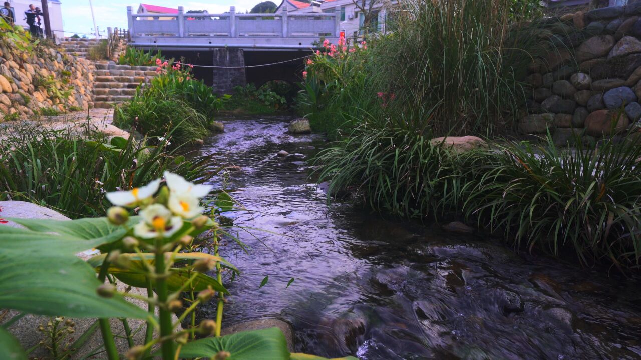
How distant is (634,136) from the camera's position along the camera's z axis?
116 inches

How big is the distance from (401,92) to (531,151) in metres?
1.78

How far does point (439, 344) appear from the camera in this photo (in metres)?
2.05

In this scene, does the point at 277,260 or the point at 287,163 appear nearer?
the point at 277,260

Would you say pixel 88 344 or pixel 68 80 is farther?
pixel 68 80

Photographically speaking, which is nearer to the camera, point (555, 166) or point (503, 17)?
point (555, 166)

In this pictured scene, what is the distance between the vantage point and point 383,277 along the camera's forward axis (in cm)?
270

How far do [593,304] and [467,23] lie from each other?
3153mm

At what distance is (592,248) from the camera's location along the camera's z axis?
2.79 metres

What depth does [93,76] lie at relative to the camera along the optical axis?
12234 millimetres

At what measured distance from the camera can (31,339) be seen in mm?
1370

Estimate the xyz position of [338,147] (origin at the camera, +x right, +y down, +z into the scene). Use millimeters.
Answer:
(199, -368, 4875)

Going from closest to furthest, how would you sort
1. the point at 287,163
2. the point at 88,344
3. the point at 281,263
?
the point at 88,344, the point at 281,263, the point at 287,163

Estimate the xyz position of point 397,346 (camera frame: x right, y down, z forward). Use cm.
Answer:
(36, 77, 201)

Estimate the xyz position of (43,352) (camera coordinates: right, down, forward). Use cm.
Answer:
(-87, 55, 137)

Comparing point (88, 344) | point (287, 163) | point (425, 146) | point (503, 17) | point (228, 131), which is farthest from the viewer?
point (228, 131)

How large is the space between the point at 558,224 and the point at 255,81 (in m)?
19.5

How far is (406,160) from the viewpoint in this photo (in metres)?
3.74

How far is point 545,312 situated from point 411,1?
3.88m

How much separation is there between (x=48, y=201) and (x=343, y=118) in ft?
15.8

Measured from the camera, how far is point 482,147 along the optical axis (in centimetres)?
390

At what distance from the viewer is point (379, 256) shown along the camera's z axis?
3.03m

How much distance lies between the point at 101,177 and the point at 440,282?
2263 mm
